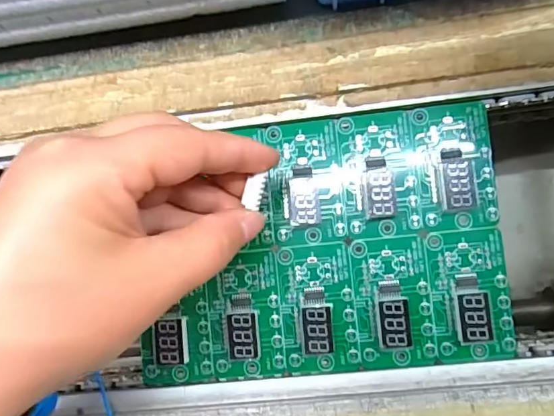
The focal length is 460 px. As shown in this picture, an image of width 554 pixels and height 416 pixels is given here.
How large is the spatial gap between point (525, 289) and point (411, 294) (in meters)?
0.146

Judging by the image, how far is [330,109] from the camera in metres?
0.232

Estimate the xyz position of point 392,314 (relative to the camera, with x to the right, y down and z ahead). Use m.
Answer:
(0.055, 0.050, 0.215)

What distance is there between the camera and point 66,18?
0.217m

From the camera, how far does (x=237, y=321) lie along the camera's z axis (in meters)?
0.223

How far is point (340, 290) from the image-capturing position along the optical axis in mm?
226

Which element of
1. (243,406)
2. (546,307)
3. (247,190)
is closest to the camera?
(247,190)

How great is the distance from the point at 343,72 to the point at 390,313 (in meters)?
0.118

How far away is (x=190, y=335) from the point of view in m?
0.233

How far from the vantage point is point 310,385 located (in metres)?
0.219

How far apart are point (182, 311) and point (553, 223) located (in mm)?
260

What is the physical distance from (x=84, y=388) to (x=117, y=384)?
0.019 meters

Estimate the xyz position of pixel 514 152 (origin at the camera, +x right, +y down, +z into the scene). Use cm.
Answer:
(17.1, -4.0, 33.2)

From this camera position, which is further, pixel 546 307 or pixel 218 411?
pixel 546 307

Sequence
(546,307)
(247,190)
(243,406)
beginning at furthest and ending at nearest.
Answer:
(546,307), (243,406), (247,190)

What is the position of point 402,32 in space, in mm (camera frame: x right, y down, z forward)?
(61, -84, 225)

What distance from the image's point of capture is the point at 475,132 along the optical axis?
0.745 feet

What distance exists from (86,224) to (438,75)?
6.81 inches

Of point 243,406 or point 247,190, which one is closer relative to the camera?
point 247,190

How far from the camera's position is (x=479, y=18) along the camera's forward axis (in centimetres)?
22.2

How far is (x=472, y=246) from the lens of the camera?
221mm

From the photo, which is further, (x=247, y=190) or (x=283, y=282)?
(x=283, y=282)

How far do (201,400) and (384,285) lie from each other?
105 millimetres
